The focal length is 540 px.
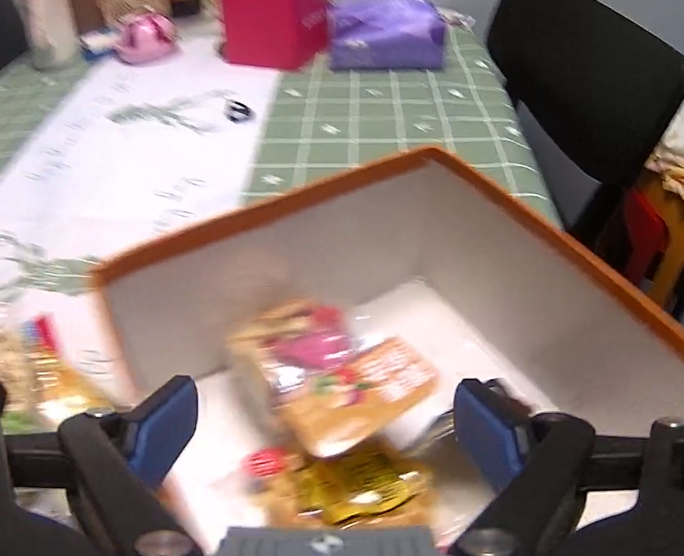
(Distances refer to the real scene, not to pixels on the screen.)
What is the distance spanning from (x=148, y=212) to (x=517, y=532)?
457mm

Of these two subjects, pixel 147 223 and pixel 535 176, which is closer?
pixel 147 223

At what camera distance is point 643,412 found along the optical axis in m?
0.24

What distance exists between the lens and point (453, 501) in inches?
10.87

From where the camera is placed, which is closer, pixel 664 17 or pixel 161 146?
pixel 161 146

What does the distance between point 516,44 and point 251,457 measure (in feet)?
2.21

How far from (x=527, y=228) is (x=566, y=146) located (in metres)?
0.42

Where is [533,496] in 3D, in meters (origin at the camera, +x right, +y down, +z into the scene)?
(0.027, 0.031, 0.070)

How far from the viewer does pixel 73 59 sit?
0.76 m

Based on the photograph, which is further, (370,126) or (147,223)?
(370,126)

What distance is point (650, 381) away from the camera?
0.23m

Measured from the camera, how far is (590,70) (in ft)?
1.85

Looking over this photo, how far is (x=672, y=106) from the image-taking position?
1.464 ft

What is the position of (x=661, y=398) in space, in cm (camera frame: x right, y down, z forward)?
(15.4, 5.9, 22.9)

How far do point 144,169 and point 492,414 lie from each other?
486 millimetres

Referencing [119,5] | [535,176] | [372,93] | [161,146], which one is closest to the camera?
[535,176]

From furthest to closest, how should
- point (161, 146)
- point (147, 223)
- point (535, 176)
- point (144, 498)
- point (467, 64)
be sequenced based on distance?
point (467, 64) → point (161, 146) → point (535, 176) → point (147, 223) → point (144, 498)

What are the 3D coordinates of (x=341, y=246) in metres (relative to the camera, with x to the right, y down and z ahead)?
(0.000, -0.019, 0.332)

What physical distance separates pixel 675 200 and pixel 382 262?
2.177ft

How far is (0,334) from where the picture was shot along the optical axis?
31.8 centimetres

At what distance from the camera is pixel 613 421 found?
26.7 cm

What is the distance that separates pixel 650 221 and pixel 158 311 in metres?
0.84

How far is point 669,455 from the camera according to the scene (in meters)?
0.07
